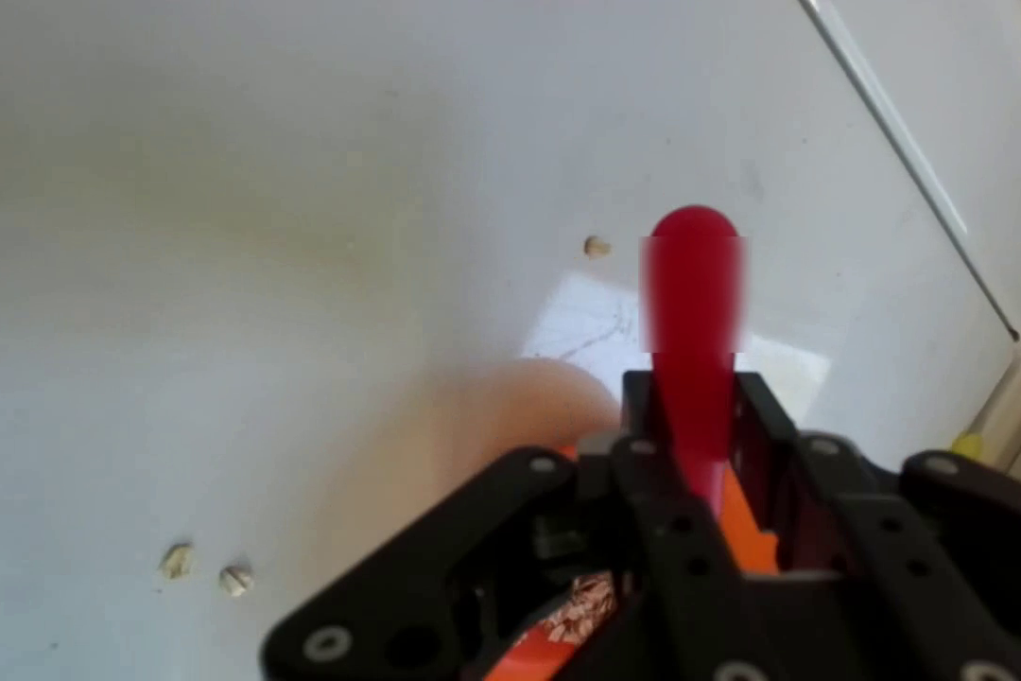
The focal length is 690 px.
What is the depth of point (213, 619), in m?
0.19
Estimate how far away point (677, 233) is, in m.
0.15
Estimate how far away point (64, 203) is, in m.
0.15
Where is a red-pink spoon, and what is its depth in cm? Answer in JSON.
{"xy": [696, 303], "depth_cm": 15.4}
